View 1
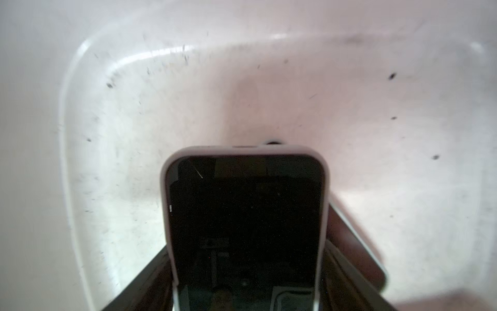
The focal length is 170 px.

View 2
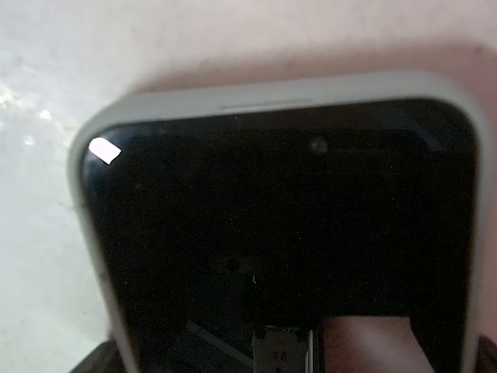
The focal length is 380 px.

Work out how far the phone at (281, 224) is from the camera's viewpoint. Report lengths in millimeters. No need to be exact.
The depth is 75 mm.
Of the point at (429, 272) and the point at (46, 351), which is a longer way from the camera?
That's the point at (46, 351).
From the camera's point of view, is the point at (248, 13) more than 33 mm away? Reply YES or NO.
YES
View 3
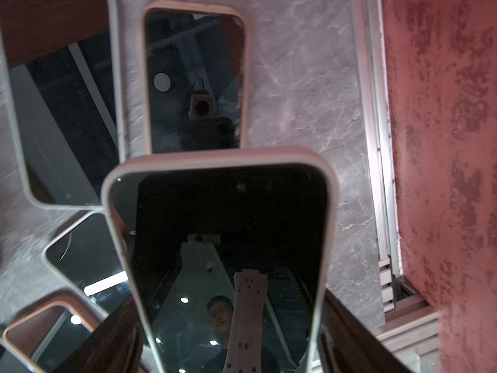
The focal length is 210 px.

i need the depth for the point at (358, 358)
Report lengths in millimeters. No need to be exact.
Close to 66 mm.
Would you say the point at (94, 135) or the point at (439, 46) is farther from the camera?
The point at (439, 46), I'd say.
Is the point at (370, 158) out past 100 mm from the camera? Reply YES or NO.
YES
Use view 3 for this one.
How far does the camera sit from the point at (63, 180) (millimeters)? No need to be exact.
155 mm from the camera.
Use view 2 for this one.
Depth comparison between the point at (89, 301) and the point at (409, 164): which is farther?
That's the point at (89, 301).
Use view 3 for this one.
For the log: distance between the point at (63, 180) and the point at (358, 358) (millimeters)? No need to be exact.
I'd say 209 mm.
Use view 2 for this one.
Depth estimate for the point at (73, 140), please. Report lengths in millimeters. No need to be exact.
That's 77 mm.
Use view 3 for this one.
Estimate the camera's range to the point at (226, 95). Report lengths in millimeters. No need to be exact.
The point at (226, 95) sits about 168 mm away.
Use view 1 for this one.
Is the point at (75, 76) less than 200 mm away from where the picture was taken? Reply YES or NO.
YES
